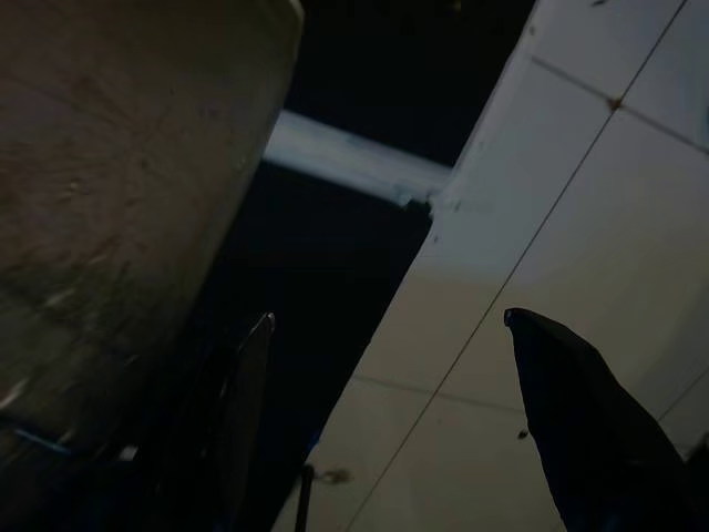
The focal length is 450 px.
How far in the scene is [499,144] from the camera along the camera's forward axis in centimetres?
72.3

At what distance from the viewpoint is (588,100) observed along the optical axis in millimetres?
721

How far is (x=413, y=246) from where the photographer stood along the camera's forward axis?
0.78m

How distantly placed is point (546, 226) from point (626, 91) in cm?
24.5

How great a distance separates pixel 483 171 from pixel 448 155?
0.07 m

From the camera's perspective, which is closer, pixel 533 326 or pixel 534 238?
pixel 533 326

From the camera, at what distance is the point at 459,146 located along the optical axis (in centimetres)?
70.6

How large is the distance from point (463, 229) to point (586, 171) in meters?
0.23

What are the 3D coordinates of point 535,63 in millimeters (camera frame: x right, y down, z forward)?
(267, -291, 668)

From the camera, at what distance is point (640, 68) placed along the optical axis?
0.70 meters

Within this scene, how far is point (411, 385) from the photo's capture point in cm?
93.3

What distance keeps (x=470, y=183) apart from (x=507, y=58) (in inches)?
7.63

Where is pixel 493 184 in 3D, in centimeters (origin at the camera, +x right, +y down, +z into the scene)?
(23.2, -12.6, 75.9)

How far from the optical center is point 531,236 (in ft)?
2.69

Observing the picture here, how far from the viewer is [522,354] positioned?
4.31 inches

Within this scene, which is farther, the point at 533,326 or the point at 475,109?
the point at 475,109

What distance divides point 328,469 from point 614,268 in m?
0.73

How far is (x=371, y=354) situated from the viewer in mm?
864

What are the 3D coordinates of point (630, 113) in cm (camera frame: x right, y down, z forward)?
(45.3, -24.0, 74.0)

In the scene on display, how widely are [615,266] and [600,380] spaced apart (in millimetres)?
911
